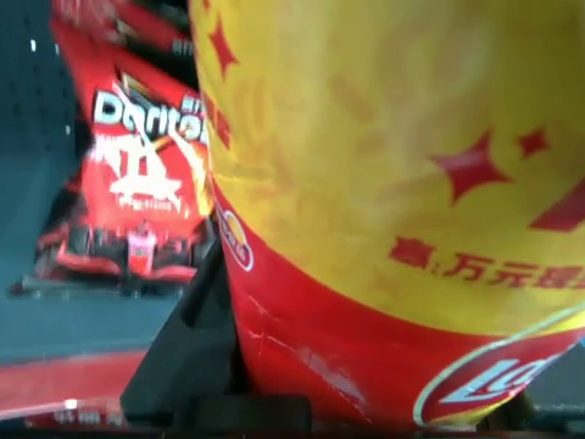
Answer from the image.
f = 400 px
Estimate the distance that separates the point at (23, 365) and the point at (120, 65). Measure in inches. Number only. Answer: 9.8
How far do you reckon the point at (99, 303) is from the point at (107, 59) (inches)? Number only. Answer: 8.3
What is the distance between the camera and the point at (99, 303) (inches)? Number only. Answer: 14.6
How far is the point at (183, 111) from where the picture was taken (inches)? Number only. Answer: 13.6
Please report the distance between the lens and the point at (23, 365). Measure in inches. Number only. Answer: 12.6
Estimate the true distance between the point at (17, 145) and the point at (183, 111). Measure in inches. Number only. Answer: 11.0
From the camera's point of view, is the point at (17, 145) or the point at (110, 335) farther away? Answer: point at (17, 145)
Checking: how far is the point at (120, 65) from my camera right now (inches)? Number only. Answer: 13.4
